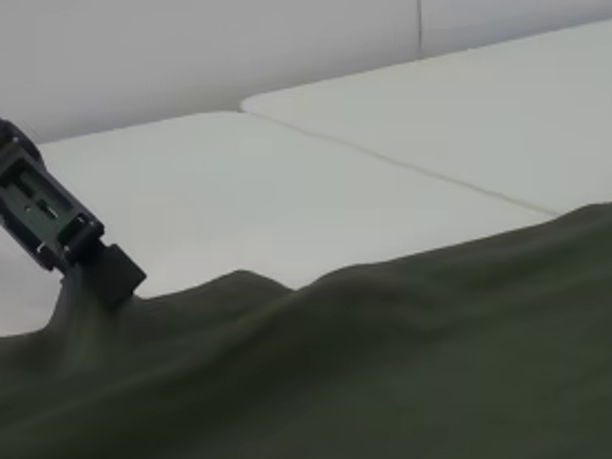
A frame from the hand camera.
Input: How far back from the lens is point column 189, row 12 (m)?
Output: About 0.918 metres.
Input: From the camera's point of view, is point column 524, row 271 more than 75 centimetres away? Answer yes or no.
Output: No.
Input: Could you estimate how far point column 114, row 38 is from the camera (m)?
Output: About 0.890 metres.
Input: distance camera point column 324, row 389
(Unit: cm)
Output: About 47.9 centimetres.
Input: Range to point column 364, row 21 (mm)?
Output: About 1005 millimetres.
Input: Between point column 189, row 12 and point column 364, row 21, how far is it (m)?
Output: About 0.153 metres.
